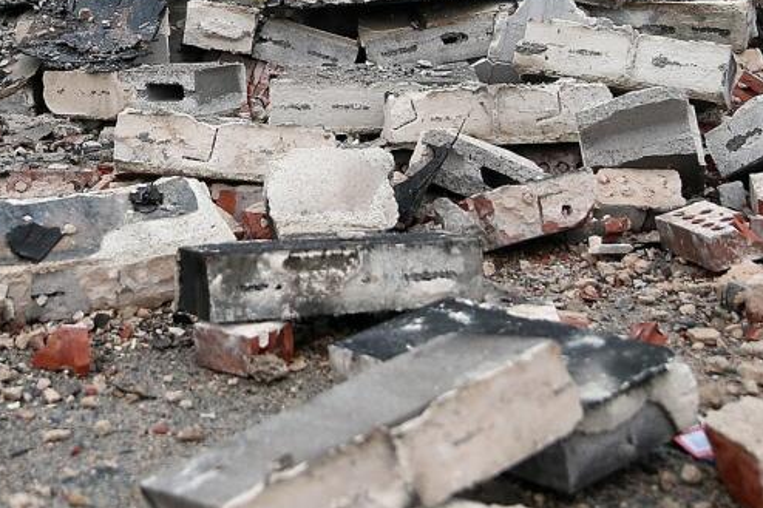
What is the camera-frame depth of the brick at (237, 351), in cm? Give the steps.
Edge pixels: (192, 350), (294, 350)
True size parallel to the image plane ≈ 31.0 cm
Apparent size = 294 - 192 = 102 px
Focal length ≈ 1230 px
Distance from the camera = focal length × true size / apparent size = 1230 × 31.0 / 102 = 373.8 cm
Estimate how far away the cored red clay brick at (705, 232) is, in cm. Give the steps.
Edge pixels: (658, 237), (756, 237)
True size parallel to the image plane ≈ 36.1 cm
Apparent size = 756 - 658 = 98 px
Distance from the camera = focal length × true size / apparent size = 1230 × 36.1 / 98 = 453.1 cm
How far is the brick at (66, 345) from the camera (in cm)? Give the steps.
Edge pixels: (31, 350), (93, 350)
True size parallel to the image plane ≈ 19.3 cm
Apparent size = 93 - 31 = 62 px
Distance from the camera = focal length × true size / apparent size = 1230 × 19.3 / 62 = 382.9 cm
